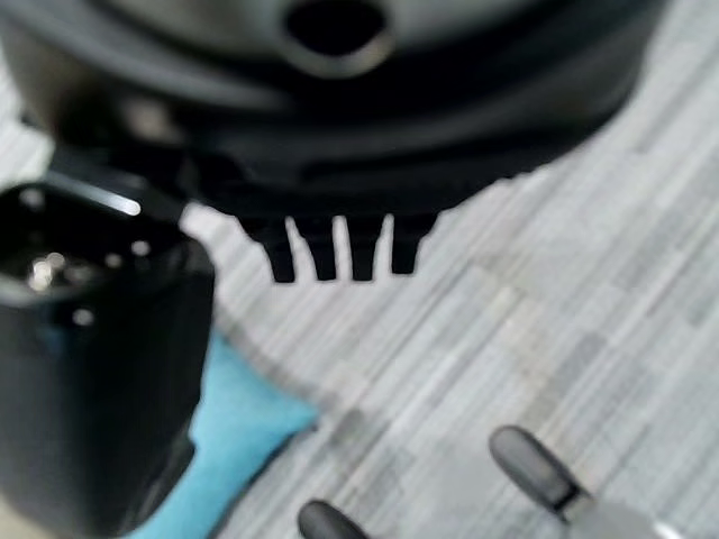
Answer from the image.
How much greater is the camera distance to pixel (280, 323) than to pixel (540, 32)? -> That's about 638 millimeters.
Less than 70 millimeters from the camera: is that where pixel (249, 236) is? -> no
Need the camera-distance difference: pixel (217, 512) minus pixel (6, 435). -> About 465 millimeters further away.
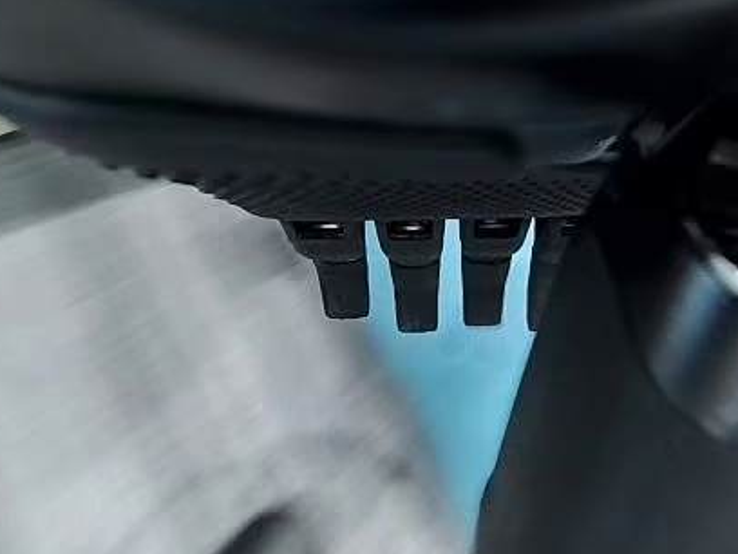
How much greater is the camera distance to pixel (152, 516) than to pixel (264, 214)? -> That's about 438 millimeters.
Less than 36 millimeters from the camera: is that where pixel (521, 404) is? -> no
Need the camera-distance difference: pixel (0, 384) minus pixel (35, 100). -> About 486 millimeters further away.
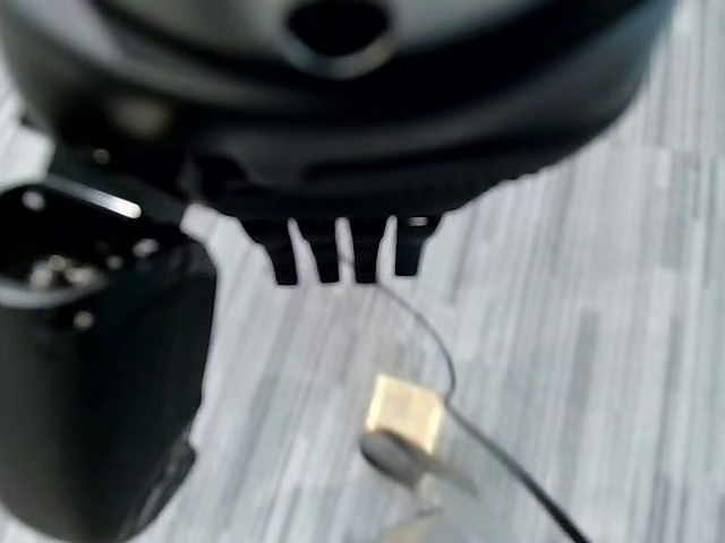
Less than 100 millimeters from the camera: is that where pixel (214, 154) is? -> yes
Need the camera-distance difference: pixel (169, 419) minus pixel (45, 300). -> About 27 millimeters further away.
